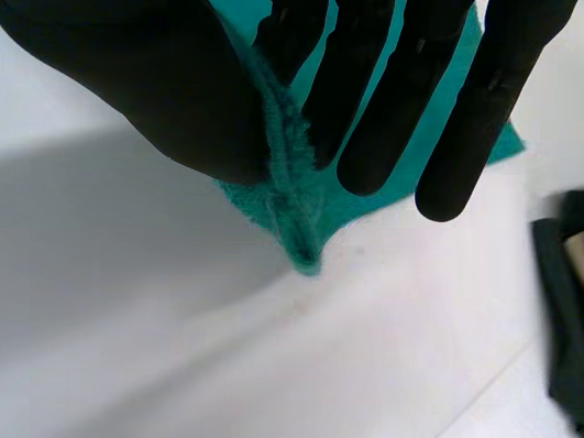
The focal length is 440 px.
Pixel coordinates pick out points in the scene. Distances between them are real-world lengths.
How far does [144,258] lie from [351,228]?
12.5 cm

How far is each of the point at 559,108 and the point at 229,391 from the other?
1.380ft

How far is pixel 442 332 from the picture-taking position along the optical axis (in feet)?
0.98

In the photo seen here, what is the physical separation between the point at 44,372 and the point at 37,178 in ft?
0.27

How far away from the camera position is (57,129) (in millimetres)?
197

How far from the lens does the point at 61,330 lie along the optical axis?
0.19m

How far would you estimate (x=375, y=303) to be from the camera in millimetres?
274

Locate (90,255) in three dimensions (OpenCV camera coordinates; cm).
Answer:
(-9.0, 1.6, 19.7)

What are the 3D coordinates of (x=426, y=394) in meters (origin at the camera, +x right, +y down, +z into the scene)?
(0.088, 0.115, 0.284)

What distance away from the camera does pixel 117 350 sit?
19.7 cm

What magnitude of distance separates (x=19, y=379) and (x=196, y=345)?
0.07 metres

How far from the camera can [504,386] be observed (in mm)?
324

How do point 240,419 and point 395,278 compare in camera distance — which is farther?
point 395,278

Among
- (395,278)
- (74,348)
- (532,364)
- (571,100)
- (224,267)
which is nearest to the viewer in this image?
(74,348)

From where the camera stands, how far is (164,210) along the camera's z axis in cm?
21.7

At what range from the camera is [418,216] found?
30.4 centimetres

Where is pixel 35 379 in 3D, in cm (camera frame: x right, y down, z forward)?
(-10.5, 6.5, 18.1)

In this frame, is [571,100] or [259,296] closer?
[259,296]

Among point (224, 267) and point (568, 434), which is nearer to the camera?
point (224, 267)

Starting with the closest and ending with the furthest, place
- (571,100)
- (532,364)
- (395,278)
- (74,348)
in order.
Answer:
(74,348) < (395,278) < (532,364) < (571,100)

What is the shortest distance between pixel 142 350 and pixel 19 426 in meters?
0.05

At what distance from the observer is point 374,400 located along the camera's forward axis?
26.2 cm

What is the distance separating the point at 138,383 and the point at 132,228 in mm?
71
